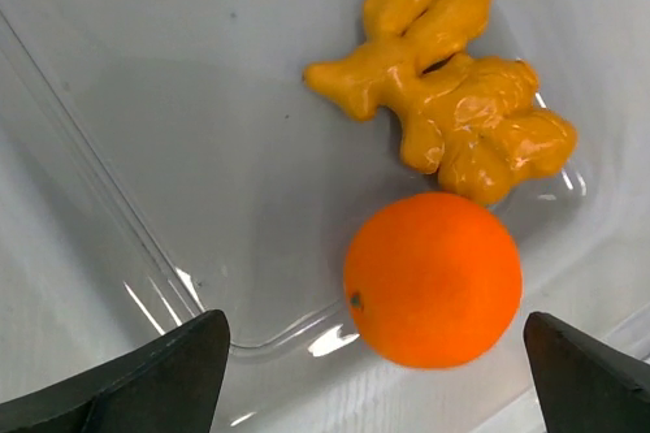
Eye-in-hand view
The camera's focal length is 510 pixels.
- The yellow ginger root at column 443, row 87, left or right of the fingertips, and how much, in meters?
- 0.028m right
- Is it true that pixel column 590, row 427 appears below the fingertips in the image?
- yes
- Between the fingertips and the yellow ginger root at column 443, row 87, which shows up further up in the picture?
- the yellow ginger root at column 443, row 87
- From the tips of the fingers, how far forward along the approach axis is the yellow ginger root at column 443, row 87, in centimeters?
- 13.1cm
